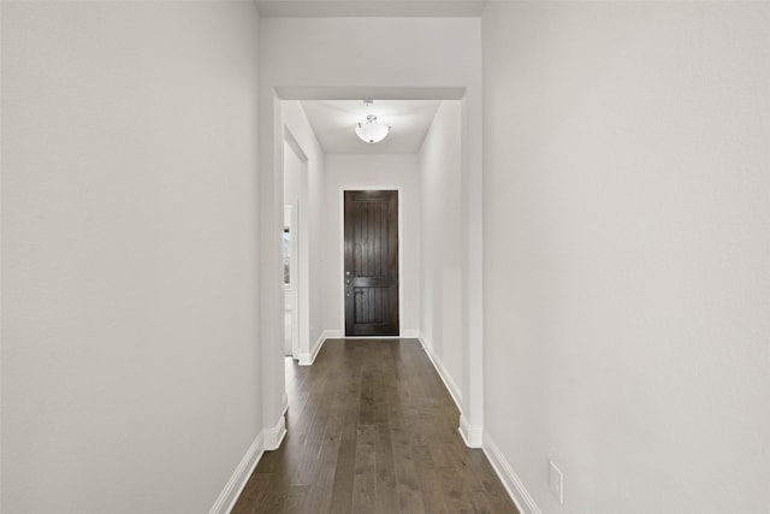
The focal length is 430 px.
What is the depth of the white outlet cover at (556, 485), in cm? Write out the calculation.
Endpoints: (549, 460), (561, 504)
Physical span ≈ 18.0 cm
Apparent span = √((561 − 549)² + (504 − 460)²) = 46 px
Distance from the camera = focal length × physical span / apparent span = 430 × 18.0 / 46 = 168.3 cm
